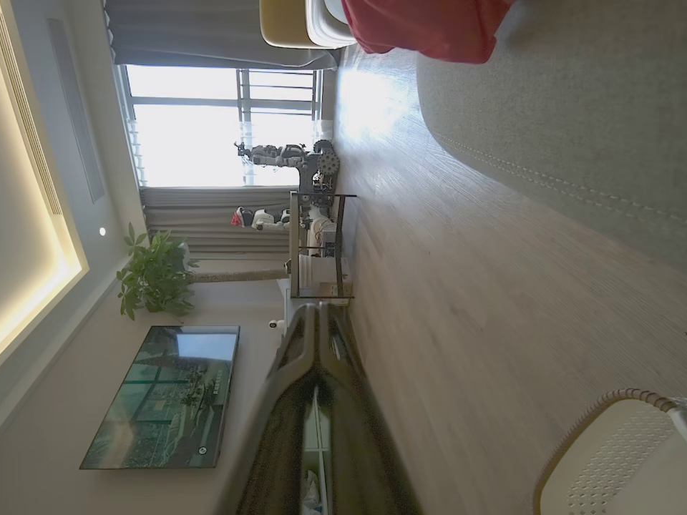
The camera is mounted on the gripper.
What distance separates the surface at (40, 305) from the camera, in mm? The surface at (40, 305) has a depth from the camera of 2873 millimeters.
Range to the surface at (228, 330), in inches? The camera sees the surface at (228, 330) at a depth of 112.4 inches.
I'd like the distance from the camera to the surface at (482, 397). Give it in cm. The camera sees the surface at (482, 397) at a depth of 93.0 centimeters.
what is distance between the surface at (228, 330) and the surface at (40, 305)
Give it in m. The surface at (40, 305) lies at a distance from the surface at (228, 330) of about 1.720 meters.
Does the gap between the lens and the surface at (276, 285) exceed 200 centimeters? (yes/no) Yes
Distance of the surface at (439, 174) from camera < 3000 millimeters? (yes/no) Yes
